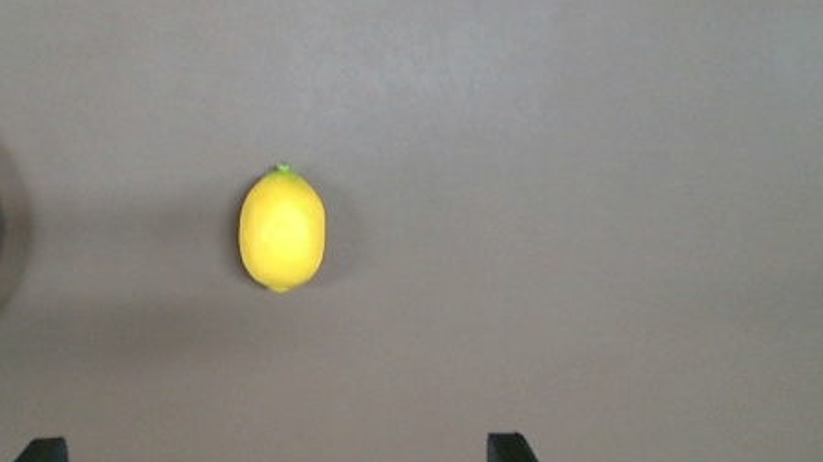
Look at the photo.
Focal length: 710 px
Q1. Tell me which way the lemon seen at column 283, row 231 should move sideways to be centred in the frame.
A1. right

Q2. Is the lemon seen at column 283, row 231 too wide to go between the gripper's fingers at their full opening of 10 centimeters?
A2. no

